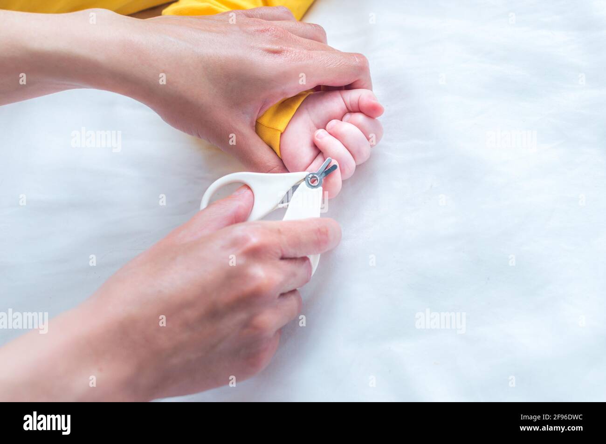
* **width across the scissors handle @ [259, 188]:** 25 millimeters.
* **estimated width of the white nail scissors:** 60 millimeters.
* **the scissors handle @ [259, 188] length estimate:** 57 millimeters.
